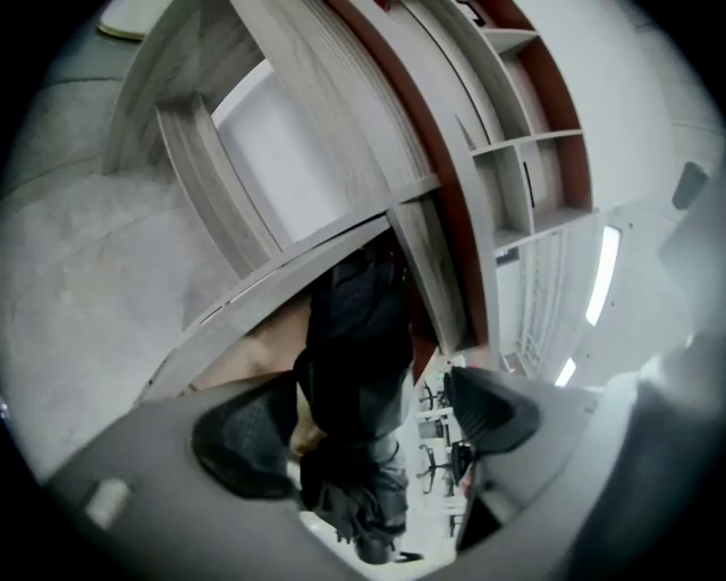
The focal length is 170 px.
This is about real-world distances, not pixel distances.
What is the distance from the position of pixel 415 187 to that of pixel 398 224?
0.111 ft

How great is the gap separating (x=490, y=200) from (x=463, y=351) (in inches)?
20.03

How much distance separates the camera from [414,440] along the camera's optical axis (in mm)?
1671

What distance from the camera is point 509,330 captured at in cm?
389.0

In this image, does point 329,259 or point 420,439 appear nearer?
point 329,259

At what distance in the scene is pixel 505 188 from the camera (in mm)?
388

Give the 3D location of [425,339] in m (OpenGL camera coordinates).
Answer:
(0.084, -0.075, -0.240)

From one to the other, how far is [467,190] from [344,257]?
89 millimetres

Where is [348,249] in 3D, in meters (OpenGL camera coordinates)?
(-0.014, 0.028, -0.116)

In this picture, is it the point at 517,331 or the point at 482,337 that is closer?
the point at 482,337

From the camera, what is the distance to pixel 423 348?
23.0 centimetres

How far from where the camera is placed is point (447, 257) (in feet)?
0.548

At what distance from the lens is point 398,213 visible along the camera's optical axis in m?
0.140

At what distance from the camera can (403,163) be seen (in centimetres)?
11.9

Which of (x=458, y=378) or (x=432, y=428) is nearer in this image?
(x=458, y=378)

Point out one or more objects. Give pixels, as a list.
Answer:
- umbrella (357, 340)

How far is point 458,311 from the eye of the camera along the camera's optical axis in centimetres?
19.9

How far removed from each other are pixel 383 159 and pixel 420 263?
0.322 ft
